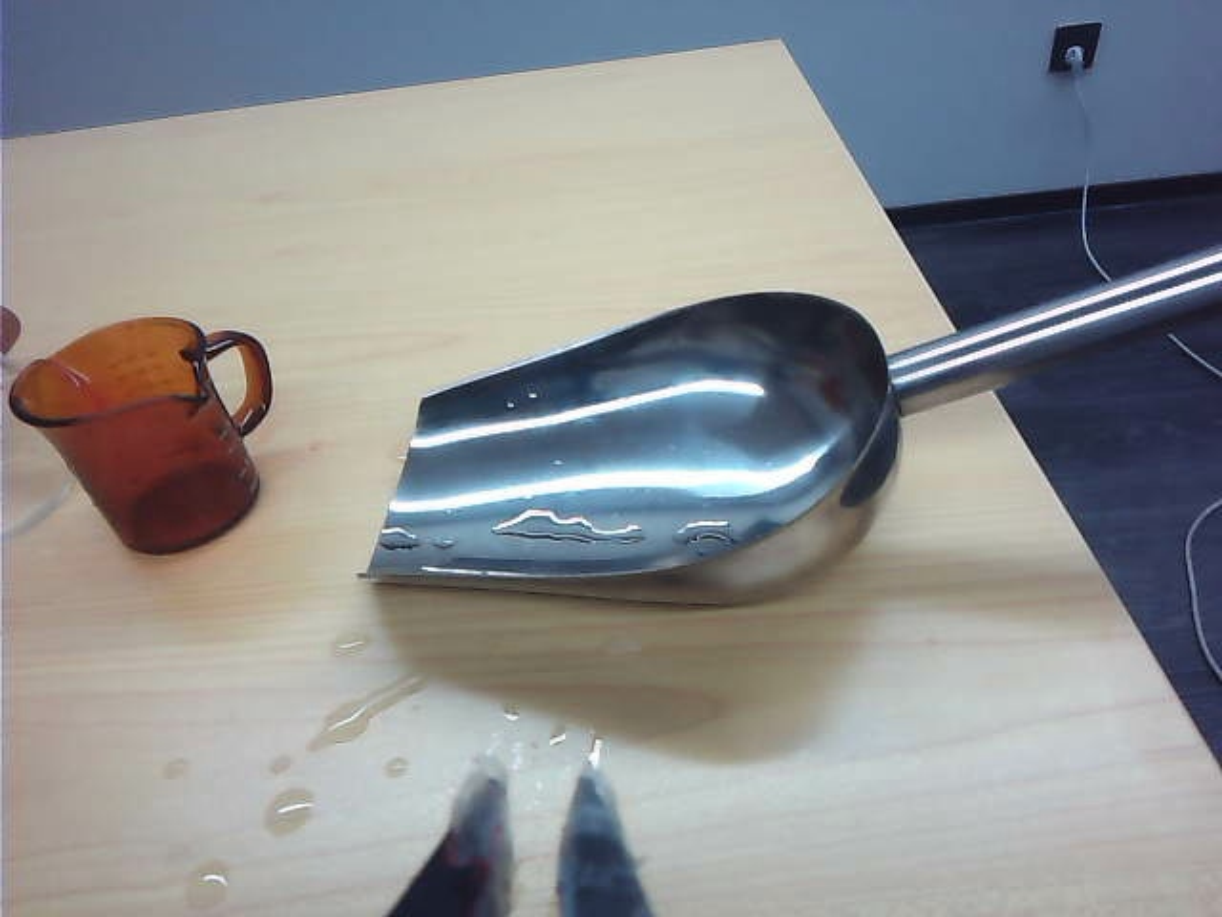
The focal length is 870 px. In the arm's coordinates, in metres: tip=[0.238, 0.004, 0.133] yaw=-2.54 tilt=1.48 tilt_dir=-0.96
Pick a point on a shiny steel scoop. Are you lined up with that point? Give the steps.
Shiny steel scoop: pixel (650, 449)
Where the gripper would land if lowered vertically: below the image
Offset right in the image ≈ 0.004 m
Offset up in the image ≈ 0.177 m
Image right, in the arm's axes = (cos(yaw), sin(yaw)) = (cos(-2.54), sin(-2.54)) = (-0.824, -0.566)
Image up, in the arm's axes = (-sin(yaw), cos(yaw)) = (0.566, -0.824)
Move = offset right × image right + offset up × image up = 0.004 × (-0.824, -0.566) + 0.177 × (0.566, -0.824) = (0.097, -0.148) m
New position = tip + move = (0.238, 0.004) + (0.097, -0.148) = (0.335, -0.144) m
Distance to move = √(0.097² + (-0.148)²) = 0.177 m
Lined up (within 0.02 m)? 0.177 ≥ 0.02, so no
